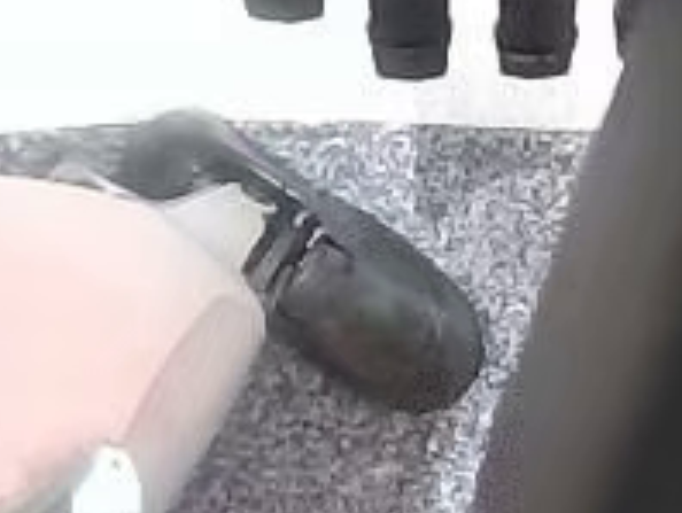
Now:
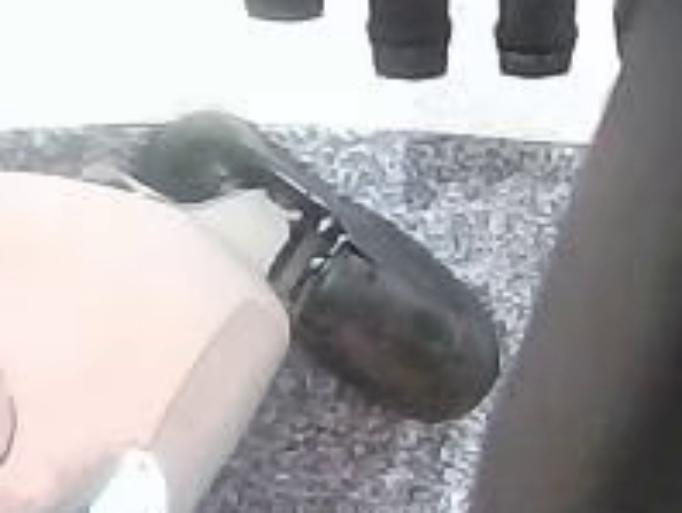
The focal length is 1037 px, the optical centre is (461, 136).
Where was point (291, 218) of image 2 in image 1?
[265, 212]
